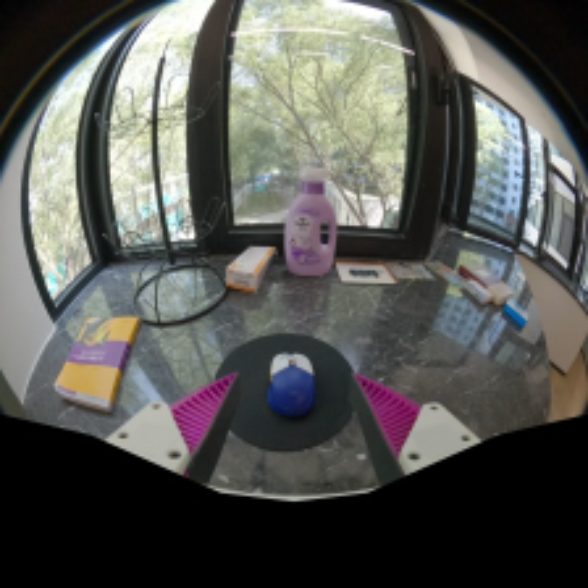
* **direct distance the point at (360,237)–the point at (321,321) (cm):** 33.1
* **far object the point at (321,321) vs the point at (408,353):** point at (321,321)
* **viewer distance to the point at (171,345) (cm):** 38.1
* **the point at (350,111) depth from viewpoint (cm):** 48.5
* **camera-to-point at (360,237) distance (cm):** 65.1
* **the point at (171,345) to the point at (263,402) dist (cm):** 21.2
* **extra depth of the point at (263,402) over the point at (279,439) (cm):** 4.7
